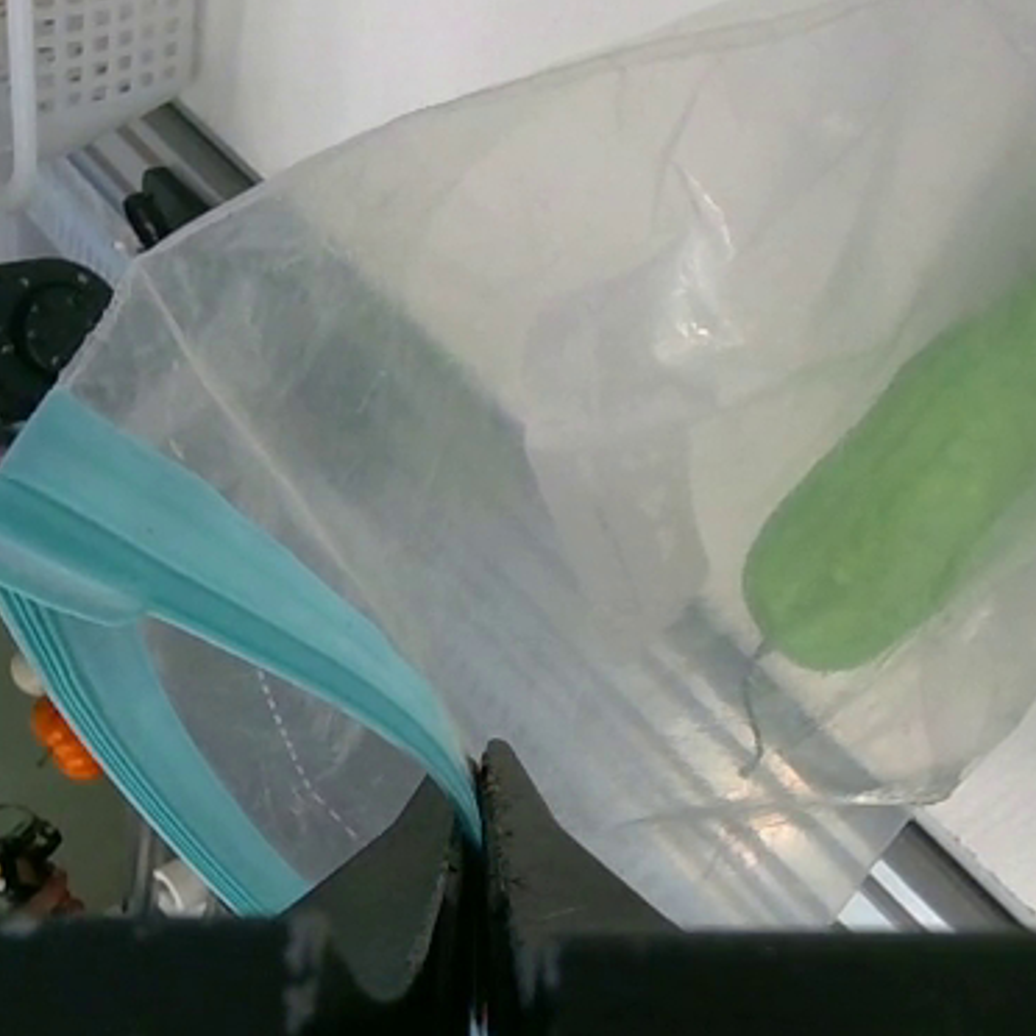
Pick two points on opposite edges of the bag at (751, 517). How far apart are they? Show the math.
True span: about 28.9 cm
Opposite edges: (576, 66), (880, 847)
Span in the image = sqrt((880 - 576)^2 + (847 - 66)^2) = 838 px
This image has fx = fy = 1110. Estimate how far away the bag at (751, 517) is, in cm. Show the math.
Depth = focal length * true span / span in the image = 1110 * 28.9 / 838 = 38.3 cm
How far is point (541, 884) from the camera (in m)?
0.092
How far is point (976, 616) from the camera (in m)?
0.330
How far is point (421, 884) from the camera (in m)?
0.092
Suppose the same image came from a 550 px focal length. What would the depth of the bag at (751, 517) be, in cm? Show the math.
Depth = focal length * true span / span in the image = 550 * 28.9 / 838 = 19.0 cm
